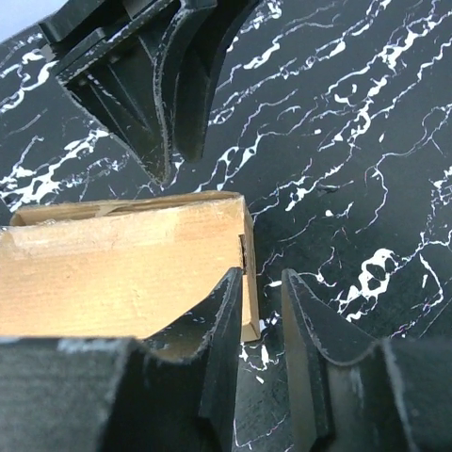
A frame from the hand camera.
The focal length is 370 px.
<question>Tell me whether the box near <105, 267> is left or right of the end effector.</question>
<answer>left</answer>
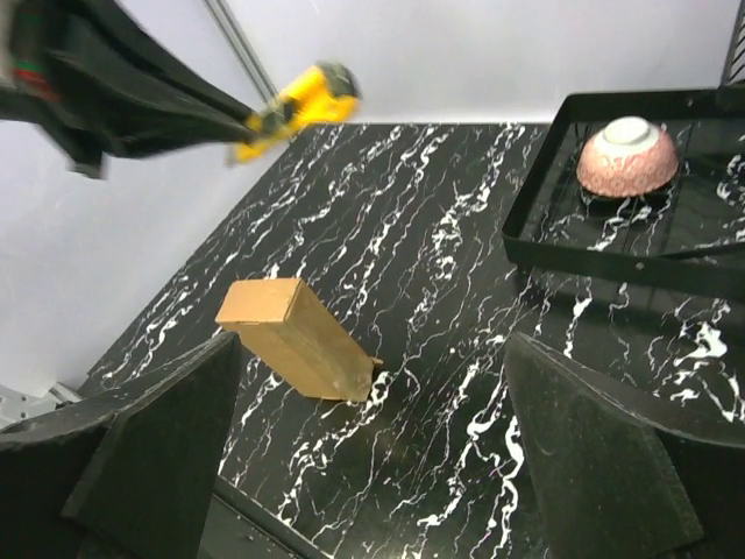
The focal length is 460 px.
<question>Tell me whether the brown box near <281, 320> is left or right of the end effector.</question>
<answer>left</answer>
